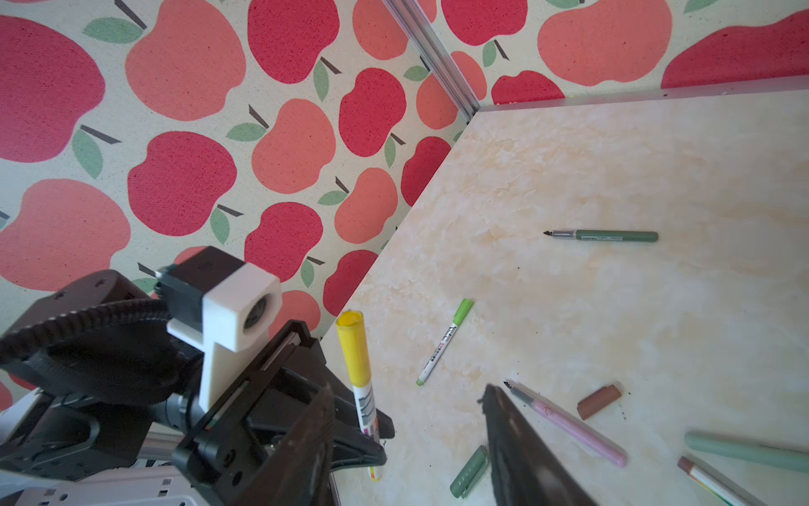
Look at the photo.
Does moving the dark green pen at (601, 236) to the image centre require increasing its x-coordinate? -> No.
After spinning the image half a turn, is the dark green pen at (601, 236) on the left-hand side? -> Yes.
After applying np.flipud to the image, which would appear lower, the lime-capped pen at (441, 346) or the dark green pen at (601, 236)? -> The dark green pen.
